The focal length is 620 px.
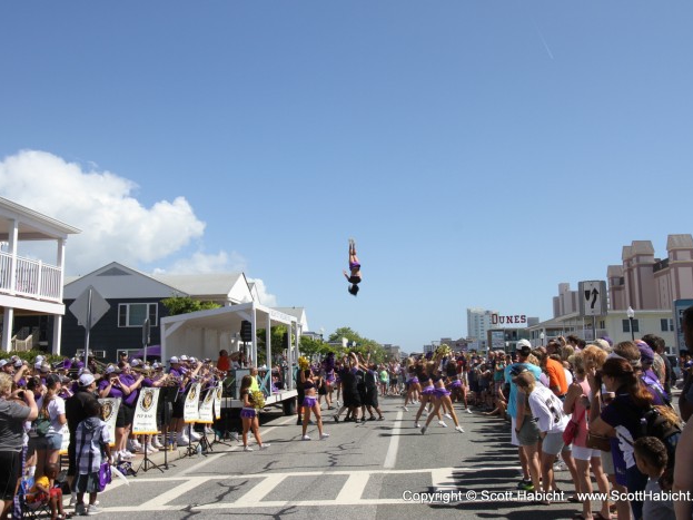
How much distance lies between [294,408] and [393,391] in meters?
14.1

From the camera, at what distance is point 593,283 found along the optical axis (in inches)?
506

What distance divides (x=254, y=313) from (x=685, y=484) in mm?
15754

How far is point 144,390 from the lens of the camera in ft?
34.4

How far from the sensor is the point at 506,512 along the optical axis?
22.2 ft

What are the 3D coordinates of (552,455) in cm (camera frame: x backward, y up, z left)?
(-701, -220, -232)

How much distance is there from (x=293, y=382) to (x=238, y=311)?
6123 mm

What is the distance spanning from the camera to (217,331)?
84.4 feet

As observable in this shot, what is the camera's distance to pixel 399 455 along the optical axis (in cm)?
1076

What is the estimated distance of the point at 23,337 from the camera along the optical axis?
3558 centimetres

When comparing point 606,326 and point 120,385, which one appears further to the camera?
point 606,326

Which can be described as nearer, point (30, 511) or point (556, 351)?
point (30, 511)

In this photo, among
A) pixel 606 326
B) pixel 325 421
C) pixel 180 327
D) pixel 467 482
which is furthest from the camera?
pixel 606 326

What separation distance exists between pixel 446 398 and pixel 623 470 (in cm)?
936

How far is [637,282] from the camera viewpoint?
77837 mm

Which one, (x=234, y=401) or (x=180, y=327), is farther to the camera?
(x=180, y=327)

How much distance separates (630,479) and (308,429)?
1162 cm

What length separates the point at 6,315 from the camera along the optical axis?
1803cm

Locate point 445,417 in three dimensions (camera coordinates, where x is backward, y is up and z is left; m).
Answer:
(-17.25, -4.34, -2.74)

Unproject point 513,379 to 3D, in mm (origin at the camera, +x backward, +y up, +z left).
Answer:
(-7608, -1455, -2038)

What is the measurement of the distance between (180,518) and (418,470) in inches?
148

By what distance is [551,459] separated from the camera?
7.04 m

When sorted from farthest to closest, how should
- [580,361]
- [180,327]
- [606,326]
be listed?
[606,326] → [180,327] → [580,361]
